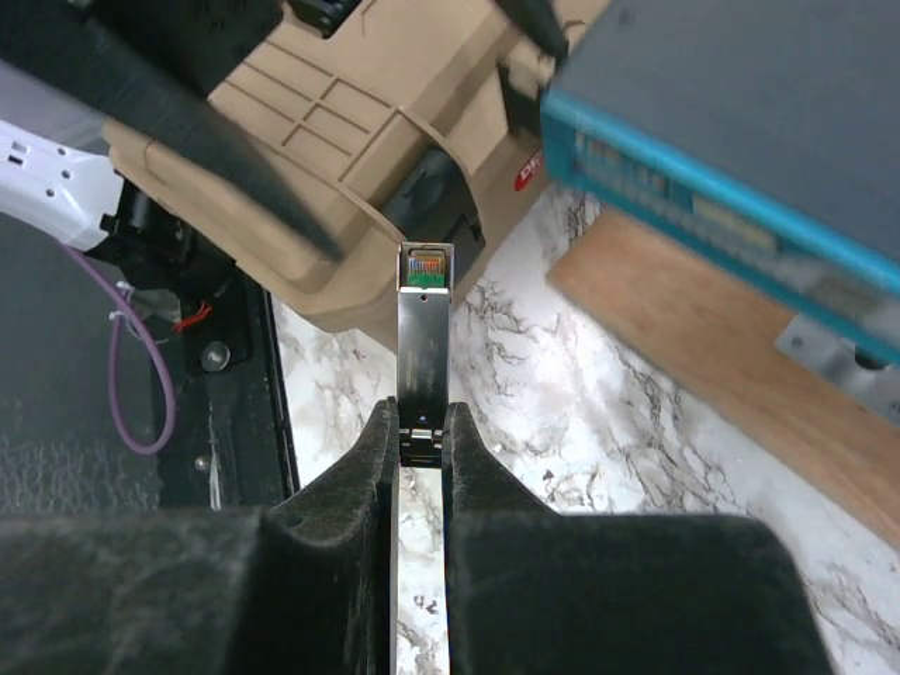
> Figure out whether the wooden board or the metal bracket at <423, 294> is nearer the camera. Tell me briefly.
Going with the metal bracket.
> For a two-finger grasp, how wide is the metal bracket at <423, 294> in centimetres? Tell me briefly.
That'd be about 1.2 cm.
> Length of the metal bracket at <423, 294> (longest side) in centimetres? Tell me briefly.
Maybe 5.8 cm.
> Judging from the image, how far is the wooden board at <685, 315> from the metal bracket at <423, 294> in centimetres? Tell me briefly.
My estimate is 35.5 cm.
